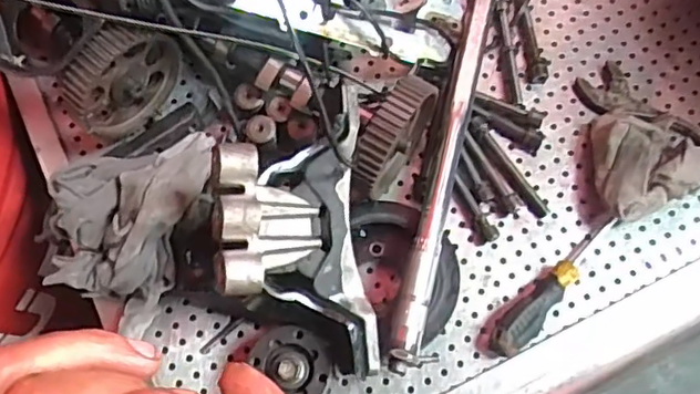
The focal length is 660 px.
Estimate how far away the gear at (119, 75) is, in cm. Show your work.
Edge pixels: (168, 35), (86, 131)
Actual span ≈ 11.4 cm
Span in pixels = sqrt((168 - 86)^2 + (131 - 35)^2) = 126 px
Distance = focal length * actual span / span in pixels = 660 * 11.4 / 126 = 59.7 cm
